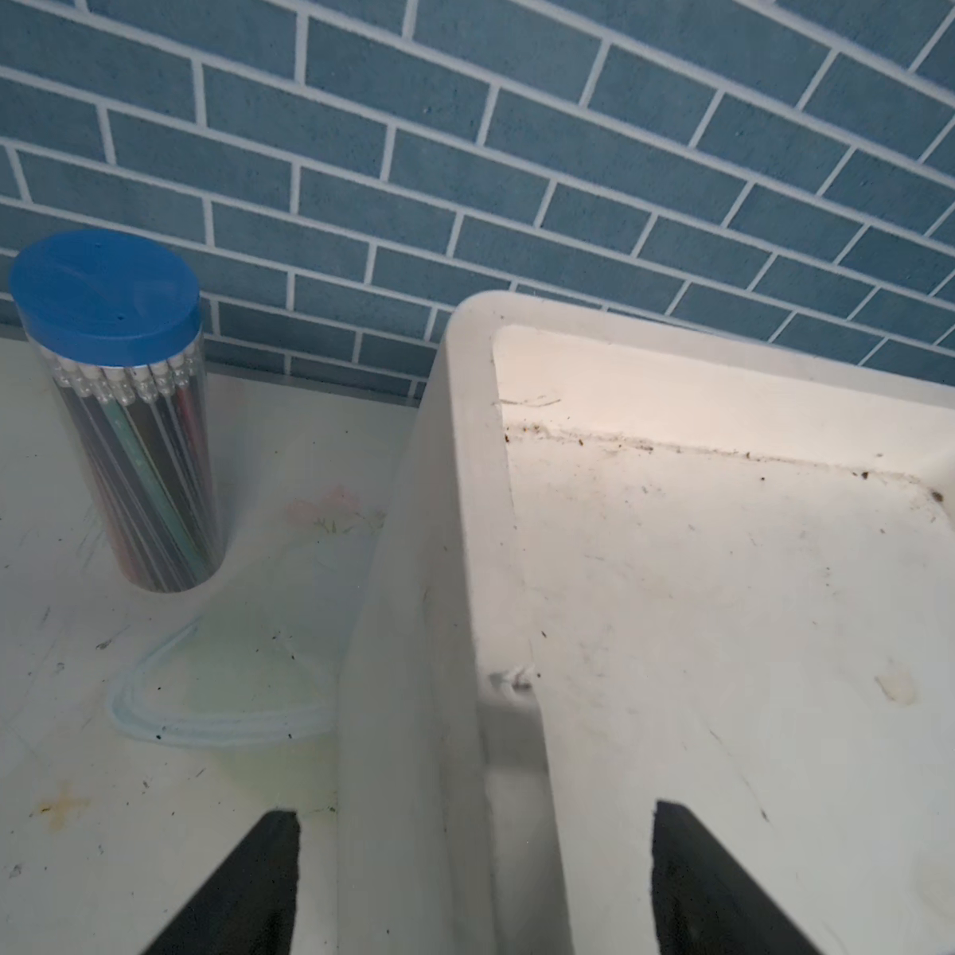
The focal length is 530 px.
[INFO] jaws-to-blue-lidded pencil tube at [105, 293] translation: 5.9 inches left, then 2.5 inches up, then 6.8 inches forward.
